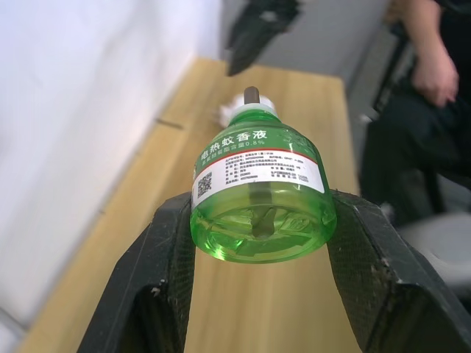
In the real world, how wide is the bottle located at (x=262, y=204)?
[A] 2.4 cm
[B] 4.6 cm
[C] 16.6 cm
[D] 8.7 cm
B
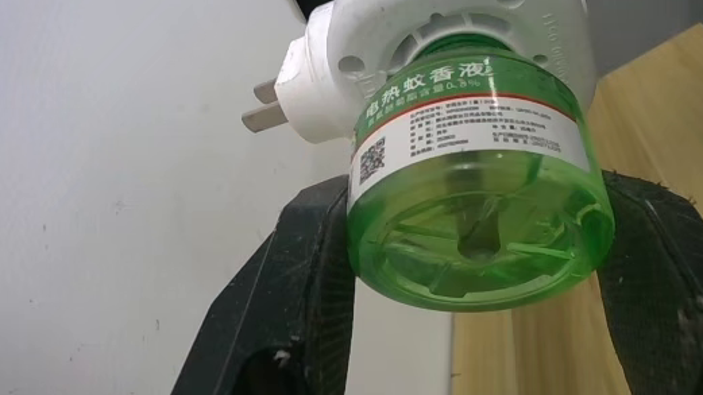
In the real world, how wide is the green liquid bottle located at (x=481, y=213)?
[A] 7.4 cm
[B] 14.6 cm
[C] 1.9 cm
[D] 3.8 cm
D
